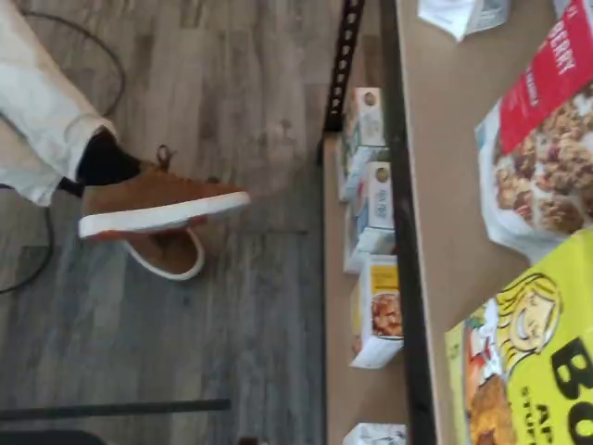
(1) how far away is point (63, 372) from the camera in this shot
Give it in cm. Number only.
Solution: 103.4
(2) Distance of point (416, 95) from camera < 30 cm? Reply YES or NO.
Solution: NO
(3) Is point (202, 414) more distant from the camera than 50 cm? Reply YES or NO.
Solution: YES
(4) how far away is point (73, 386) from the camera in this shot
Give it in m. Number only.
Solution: 1.023
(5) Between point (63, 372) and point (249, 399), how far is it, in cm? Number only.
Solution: 34.5
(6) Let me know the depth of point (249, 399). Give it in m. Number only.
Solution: 1.033
